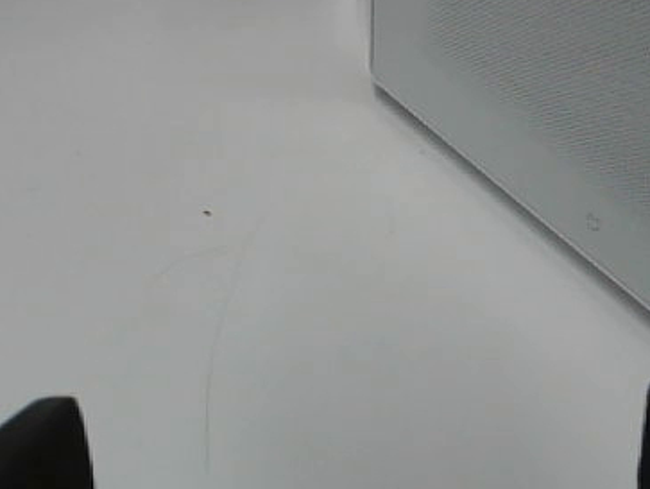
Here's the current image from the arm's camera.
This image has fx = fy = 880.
camera range to point [136, 316] (centimeters) ... 45
depth at point [142, 126] (centimeters) ... 55
point [419, 133] vs point [176, 321] closest ... point [176, 321]
range to point [269, 215] (centimeters) ... 49
point [240, 149] camera range (centimeters) ... 53
